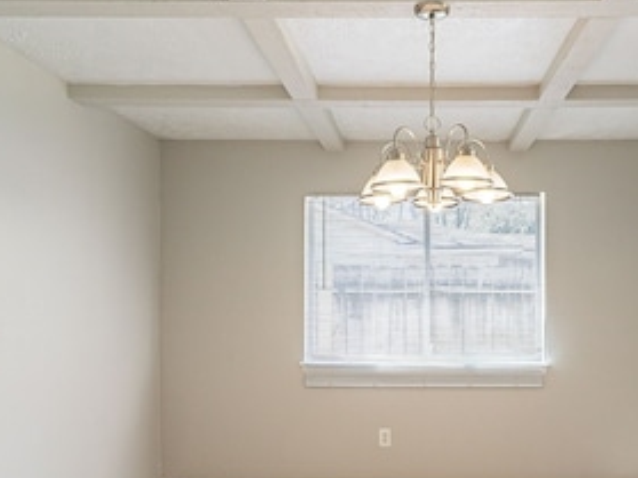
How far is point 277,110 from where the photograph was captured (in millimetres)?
3776

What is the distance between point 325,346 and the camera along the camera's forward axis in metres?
4.34

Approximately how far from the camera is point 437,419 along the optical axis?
4.11 m

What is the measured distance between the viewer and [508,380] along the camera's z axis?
4040 millimetres

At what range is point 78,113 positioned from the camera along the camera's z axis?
3620mm

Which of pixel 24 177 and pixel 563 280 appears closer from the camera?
pixel 24 177

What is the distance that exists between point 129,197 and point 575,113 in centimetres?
279

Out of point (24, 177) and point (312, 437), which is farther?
point (312, 437)

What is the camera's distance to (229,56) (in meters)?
2.98

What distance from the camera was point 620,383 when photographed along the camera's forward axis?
3944mm

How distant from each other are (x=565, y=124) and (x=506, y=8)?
6.07ft

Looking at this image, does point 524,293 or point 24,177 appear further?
point 524,293

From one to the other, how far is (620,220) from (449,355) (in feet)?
4.99

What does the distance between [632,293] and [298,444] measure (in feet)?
8.34

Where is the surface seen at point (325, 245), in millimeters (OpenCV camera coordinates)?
(79, 63, 4421)

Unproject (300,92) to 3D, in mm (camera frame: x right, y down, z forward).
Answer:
(-63, -715, 3205)

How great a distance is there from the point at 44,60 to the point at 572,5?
94.5 inches

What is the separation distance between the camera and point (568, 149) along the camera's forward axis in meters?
4.18

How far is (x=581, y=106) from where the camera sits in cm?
321

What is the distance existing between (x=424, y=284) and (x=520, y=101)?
1.54 meters

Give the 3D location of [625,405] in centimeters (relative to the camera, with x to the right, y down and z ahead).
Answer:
(212, 115, 392)
